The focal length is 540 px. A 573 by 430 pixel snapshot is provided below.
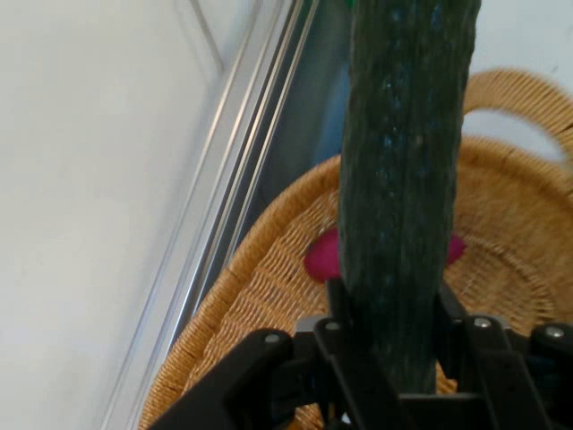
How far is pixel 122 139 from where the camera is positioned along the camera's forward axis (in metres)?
0.51

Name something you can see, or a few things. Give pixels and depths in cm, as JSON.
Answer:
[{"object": "dark green cucumber", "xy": [398, 198], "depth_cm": 14.5}]

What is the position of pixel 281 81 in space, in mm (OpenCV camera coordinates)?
(-6, -143, 584)

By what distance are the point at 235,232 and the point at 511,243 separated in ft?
0.88

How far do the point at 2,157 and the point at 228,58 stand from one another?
0.938ft

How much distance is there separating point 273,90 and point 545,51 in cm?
26.0

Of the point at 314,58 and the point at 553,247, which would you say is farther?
the point at 314,58

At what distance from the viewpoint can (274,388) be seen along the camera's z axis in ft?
0.42

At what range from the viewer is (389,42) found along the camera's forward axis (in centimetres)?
13.4

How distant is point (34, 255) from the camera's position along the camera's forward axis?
44.9 cm

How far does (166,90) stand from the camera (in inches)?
21.77

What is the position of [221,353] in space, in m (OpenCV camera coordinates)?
(-0.050, 0.106, 0.413)

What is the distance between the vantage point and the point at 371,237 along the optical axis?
0.15 metres

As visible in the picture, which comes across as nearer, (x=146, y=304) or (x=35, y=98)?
(x=35, y=98)

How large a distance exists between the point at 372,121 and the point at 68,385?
0.45 metres

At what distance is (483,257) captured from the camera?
0.38 m

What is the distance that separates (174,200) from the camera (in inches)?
22.37
